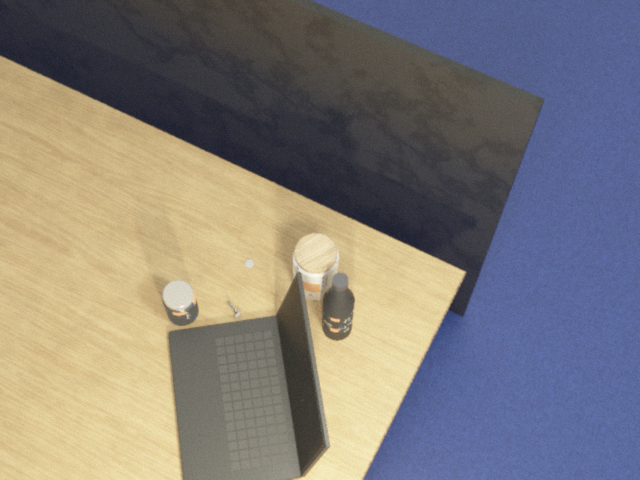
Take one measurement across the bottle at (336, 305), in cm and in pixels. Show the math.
Real size ≈ 5.5 cm
Edges: (323, 305), (353, 307)
Size in pixels = √((353 - 323)² + (307 - 305)²) = 30 px
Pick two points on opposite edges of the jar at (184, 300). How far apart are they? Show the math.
Real size ≈ 6.1 cm
Edges: (165, 308), (195, 297)
Size in pixels = √((195 - 165)² + (308 - 297)²) = 32 px
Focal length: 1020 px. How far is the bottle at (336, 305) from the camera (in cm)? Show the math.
Distance = focal length × real size / size in pixels = 1020 × 5.5 / 30 = 187.0 cm
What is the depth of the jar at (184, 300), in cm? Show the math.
Distance = focal length × real size / size in pixels = 1020 × 6.1 / 32 = 194.4 cm
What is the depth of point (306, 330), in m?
1.796
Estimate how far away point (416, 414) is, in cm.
257.9
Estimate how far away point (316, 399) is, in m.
1.749
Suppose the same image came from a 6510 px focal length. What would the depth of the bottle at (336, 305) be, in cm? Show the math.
Distance = focal length × real size / size in pixels = 6510 × 5.5 / 30 = 1193.5 cm
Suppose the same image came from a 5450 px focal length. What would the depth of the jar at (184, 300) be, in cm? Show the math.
Distance = focal length × real size / size in pixels = 5450 × 6.1 / 32 = 1038.9 cm
